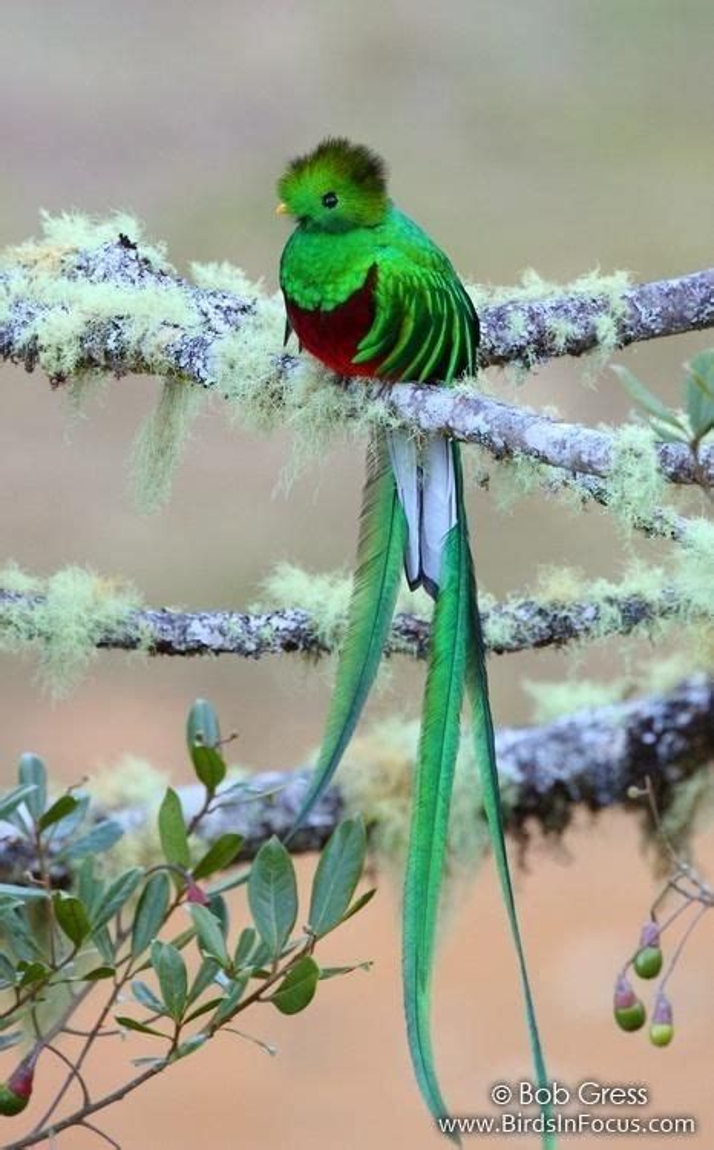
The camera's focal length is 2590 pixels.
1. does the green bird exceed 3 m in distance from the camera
No
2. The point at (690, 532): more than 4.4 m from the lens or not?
No
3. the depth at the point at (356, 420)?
2.06 m
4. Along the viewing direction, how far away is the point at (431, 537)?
2.02 m
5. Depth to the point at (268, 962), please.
1.88 m
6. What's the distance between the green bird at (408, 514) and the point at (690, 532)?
0.24 m
